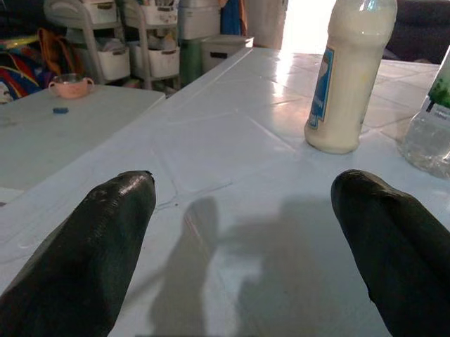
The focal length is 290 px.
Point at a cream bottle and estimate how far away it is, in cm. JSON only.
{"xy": [348, 76], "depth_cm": 21.9}
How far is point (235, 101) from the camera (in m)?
0.381
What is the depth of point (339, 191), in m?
0.097
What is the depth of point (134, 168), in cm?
22.8
